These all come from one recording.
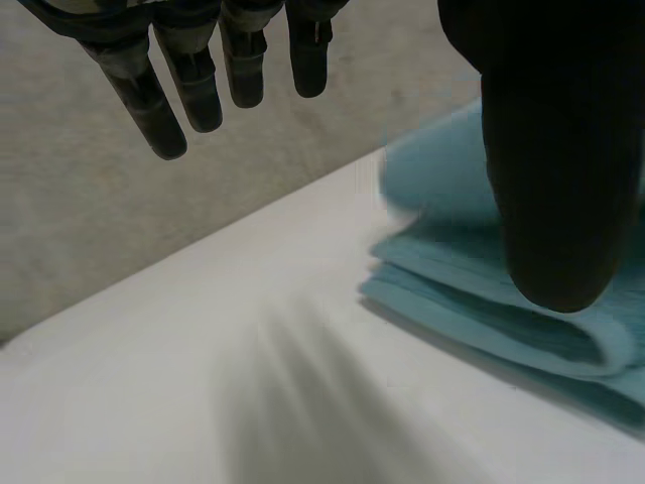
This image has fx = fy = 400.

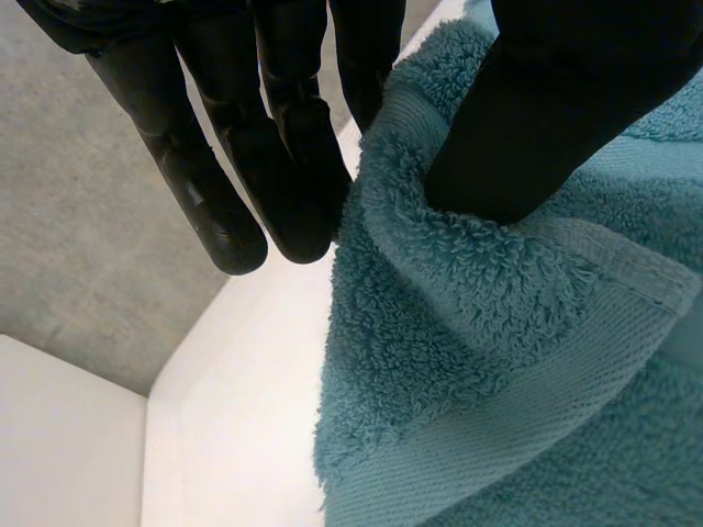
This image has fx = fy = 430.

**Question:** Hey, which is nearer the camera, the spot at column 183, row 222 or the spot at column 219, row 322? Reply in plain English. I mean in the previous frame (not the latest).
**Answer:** That would be the spot at column 219, row 322.

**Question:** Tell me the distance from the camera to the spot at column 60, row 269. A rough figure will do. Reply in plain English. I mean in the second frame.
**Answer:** Close to 52cm.

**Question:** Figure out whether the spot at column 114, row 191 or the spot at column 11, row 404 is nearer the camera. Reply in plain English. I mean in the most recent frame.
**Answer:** The closer one is the spot at column 11, row 404.

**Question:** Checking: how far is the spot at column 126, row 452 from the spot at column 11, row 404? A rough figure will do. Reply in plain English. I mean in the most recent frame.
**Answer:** It's about 12cm.

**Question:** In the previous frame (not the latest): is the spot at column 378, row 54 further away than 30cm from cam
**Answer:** Yes.

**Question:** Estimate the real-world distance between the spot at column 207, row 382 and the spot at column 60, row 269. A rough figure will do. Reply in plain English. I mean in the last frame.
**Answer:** roughly 25cm

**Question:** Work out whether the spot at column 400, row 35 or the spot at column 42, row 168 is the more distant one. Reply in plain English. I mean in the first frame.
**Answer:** The spot at column 400, row 35, I'd say.

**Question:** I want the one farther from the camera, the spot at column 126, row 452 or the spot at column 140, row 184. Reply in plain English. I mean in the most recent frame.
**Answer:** It would be the spot at column 140, row 184.

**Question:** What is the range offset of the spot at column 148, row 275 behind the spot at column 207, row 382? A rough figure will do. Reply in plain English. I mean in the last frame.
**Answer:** About 11cm further away.

